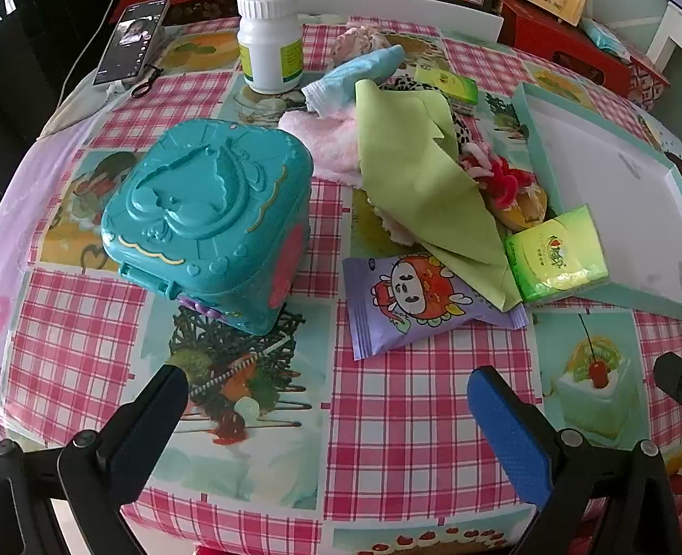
The camera is separated from the purple cartoon-printed snack packet at 421,294 by 0.172 m.
The vector from the spot at pixel 107,403 to the purple cartoon-printed snack packet at 421,294 has a length of 0.196 m.
The spot at pixel 121,367 appears at a camera distance of 0.162 m.
The photo places the spot at pixel 161,204 at a depth of 0.109 m.
